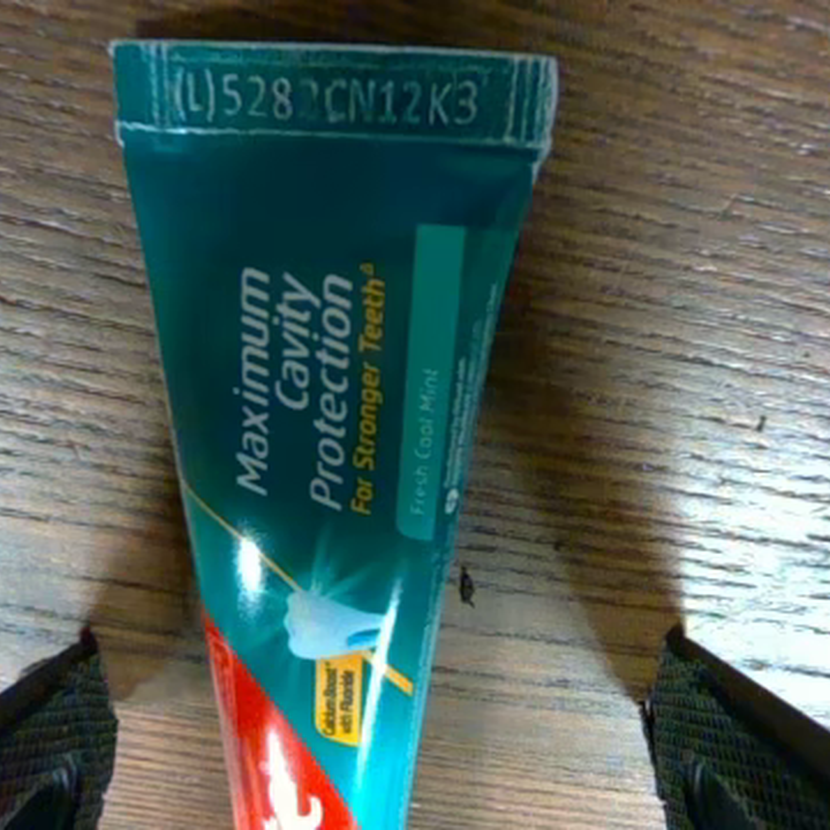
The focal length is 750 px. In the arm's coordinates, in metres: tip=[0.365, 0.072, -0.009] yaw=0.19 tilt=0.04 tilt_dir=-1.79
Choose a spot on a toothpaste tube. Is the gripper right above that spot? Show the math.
Toothpaste tube: pixel (330, 162)
Where the gripper would land: (378, 681)
Gap right in the picture: about -0.004 m
Gap up in the picture: about 0.065 m
Picture right, in the arm's axes = (cos(yaw), sin(yaw)) = (cos(0.19), sin(0.19)) = (0.982, 0.189)
Picture up, in the arm's axes = (-sin(yaw), cos(yaw)) = (-0.189, 0.982)
Move = gap right * picture right + gap up * picture up = -0.004 * (0.982, 0.189) + 0.065 * (-0.189, 0.982) = (-0.016, 0.063) m
Target = tip + move = (0.365, 0.072) + (-0.016, 0.063) = (0.349, 0.135) m
Distance to move = sqrt((-0.016)^2 + 0.063^2) = 0.065 m
Lined up (within 0.02 m)? 0.065 >= 0.02, so no
